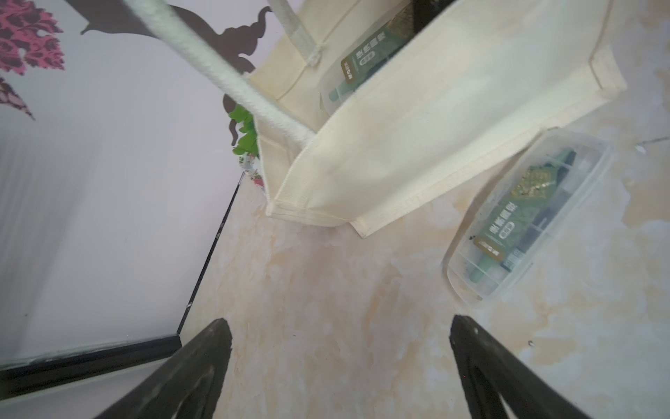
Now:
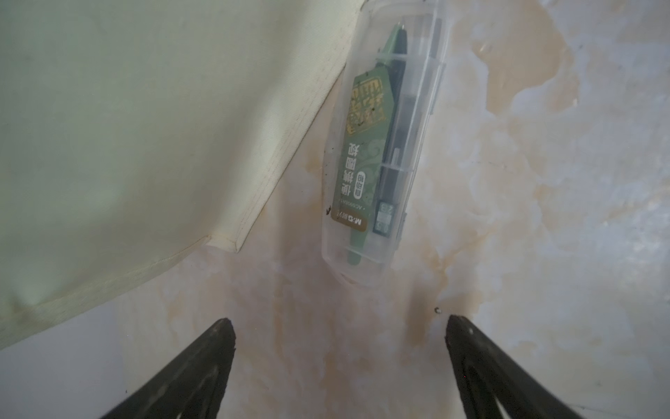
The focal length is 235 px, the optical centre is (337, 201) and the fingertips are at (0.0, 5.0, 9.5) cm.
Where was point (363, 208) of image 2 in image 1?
[503, 245]
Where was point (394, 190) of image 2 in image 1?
[532, 244]
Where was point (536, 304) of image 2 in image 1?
[622, 369]
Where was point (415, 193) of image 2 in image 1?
[542, 253]
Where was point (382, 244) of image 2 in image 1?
[503, 277]
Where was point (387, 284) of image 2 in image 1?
[492, 308]
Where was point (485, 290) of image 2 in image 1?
[579, 342]
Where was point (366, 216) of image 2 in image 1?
[504, 252]
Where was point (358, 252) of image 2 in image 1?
[486, 274]
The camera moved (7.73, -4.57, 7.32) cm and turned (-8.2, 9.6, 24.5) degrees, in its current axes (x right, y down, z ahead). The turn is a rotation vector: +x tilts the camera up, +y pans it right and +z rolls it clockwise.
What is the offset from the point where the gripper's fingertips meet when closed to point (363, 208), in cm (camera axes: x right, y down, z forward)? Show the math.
Match in image 1: (503, 245)
Lens distortion: small
With the camera's turn undone = (503, 245) rotated by (8.2, -9.6, -24.5) degrees = (447, 151)
Disparity in x = 447 − 363 = 84 px
Pixels from centre = 447 − 337 = 110 px
Depth = (focal length × move right − pixels from centre × move ahead) ÷ disparity = (235 × 7.73 − 110 × 7.32) ÷ 84 = (1816.55 − 805.2) ÷ 84 = 1011.35 ÷ 84 = 12.0 cm
Right of the camera = (x − centre x) × depth ÷ focal length = (363 − 337) × 12.0 ÷ 235 = 1.3 cm
Down from the camera = (y − centre y) × depth ÷ focal length = (208 − 201) × 12.0 ÷ 235 = 0.4 cm
From the fingertips = (right, down, depth) − fingertips = (1.3, 0.4, 12.0) − (0.0, 5.0, 9.5) = (1.3, -4.6, 2.5) cm
Is that point where the fingertips would close? no
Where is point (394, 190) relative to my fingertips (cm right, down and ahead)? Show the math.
Match in image 1: (532, 244)
Lens distortion: small
With the camera's turn undone = (532, 244) rotated by (8.2, -9.6, -24.5) degrees = (469, 140)
Disparity in x = 469 − 394 = 75 px
Pixels from centre = 469 − 337 = 132 px
Depth = (focal length × move right − pixels from centre × move ahead) ÷ disparity = (235 × 7.73 − 132 × 7.32) ÷ 75 = (1816.55 − 966.24) ÷ 75 = 850.31 ÷ 75 = 11.3 cm
Right of the camera = (x − centre x) × depth ÷ focal length = (394 − 337) × 11.3 ÷ 235 = 2.7 cm
Down from the camera = (y − centre y) × depth ÷ focal length = (190 − 201) × 11.3 ÷ 235 = -0.5 cm
From the fingertips = (right, down, depth) − fingertips = (2.7, -0.5, 11.3) − (0.0, 5.0, 9.5) = (2.7, -5.5, 1.8) cm
Is that point where the fingertips would close? no
